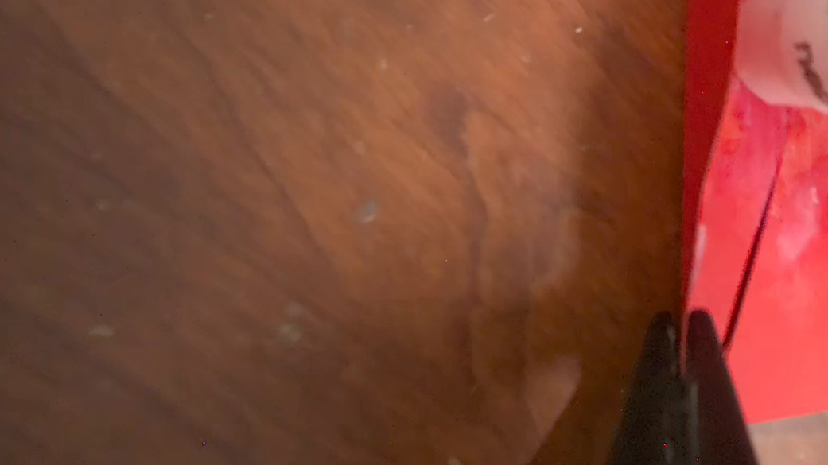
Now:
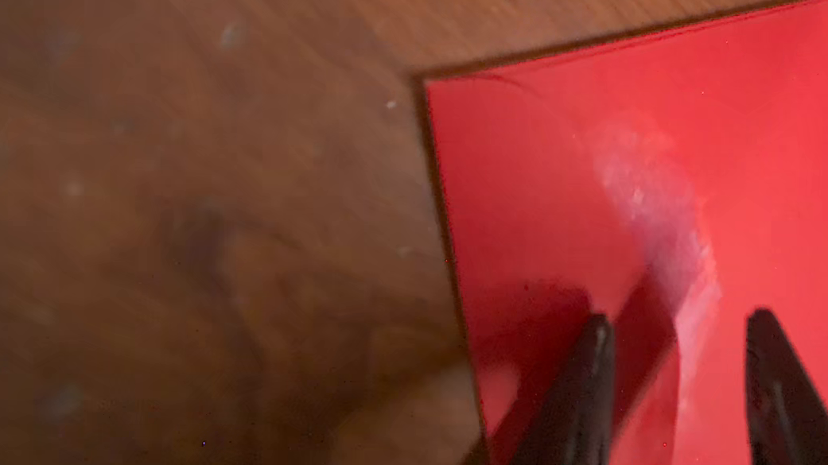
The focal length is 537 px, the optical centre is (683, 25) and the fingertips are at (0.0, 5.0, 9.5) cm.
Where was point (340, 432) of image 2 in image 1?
[533, 286]
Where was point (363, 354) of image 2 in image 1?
[553, 229]
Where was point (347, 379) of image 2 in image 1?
[542, 248]
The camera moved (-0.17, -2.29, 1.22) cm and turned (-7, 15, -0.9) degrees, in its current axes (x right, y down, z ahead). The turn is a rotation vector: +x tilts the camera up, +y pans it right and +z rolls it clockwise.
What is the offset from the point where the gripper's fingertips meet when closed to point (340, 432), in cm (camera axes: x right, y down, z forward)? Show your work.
In image 1: (533, 286)
Lens distortion: small
Without the rotation = (533, 286) rotated by (7, -15, 0.9) degrees = (374, 230)
Disparity in y = 230 - 432 = -202 px
Pixels from centre = 230 - 25 = 205 px
Depth = (focal length * move down - pixels from centre * move ahead) / disparity = (537 * (-2.29) - 205 * 1.22) / (-202) = (-1229.73 - 250.1) / (-202) = -1479.83 / (-202) = 7.3 cm
Right of the camera ~ -4.7 cm
Down from the camera ~ 5.2 cm
Offset = (right, down, depth) - fingertips = (-4.7, 5.2, 7.3) - (0.0, 5.0, 9.5) = (-4.7, 0.2, -2.2) cm
Between the fingers? maybe
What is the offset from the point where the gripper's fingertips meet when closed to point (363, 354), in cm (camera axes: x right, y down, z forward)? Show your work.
In image 1: (553, 229)
Lens distortion: small
Without the rotation = (553, 229) rotated by (7, -15, 0.9) degrees = (396, 170)
Disparity in y = 170 - 354 = -184 px
Pixels from centre = 170 - 25 = 145 px
Depth = (focal length * move down - pixels from centre * move ahead) / disparity = (537 * (-2.29) - 145 * 1.22) / (-184) = (-1229.73 - 176.9) / (-184) = -1406.63 / (-184) = 7.6 cm
Right of the camera ~ -4.6 cm
Down from the camera ~ 4.4 cm
Offset = (right, down, depth) - fingertips = (-4.6, 4.4, 7.6) - (0.0, 5.0, 9.5) = (-4.6, -0.6, -1.9) cm
Between the fingers? maybe
